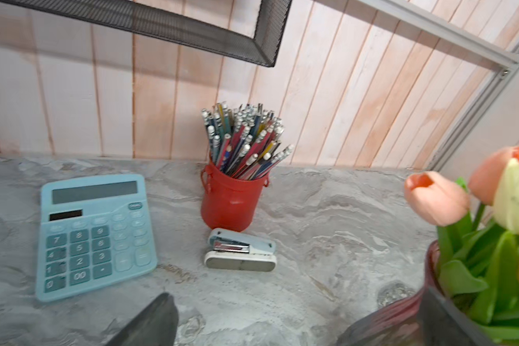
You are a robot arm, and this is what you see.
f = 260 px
<question>Tell me how far into the scene the pink tulip at (437, 199) sits, measured from the camera. Answer in mm. Answer in JSON.</question>
<answer>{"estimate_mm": 177}</answer>
<question>What's the minimum gripper opening that fits around the pink tulip at (437, 199)? Answer in mm. Answer in JSON.</question>
<answer>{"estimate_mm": 31}</answer>
<question>What's the straight distance from the pink tulip at (437, 199) over to the red pencil cup at (231, 195)? Answer in mm. Answer in JSON.</question>
<answer>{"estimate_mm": 282}</answer>
